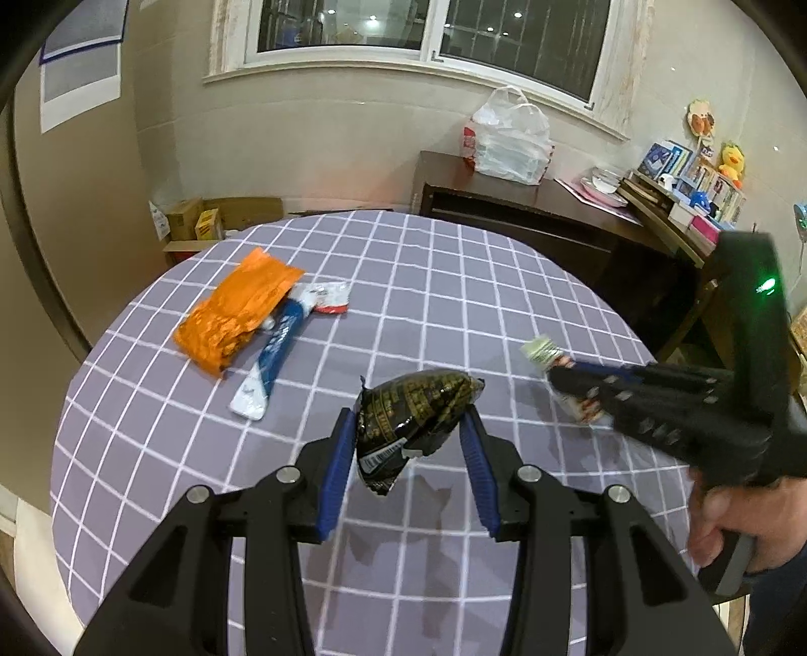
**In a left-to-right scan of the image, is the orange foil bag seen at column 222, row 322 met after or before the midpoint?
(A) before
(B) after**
(A)

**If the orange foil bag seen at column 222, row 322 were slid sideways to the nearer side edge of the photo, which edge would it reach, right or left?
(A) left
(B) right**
(A)

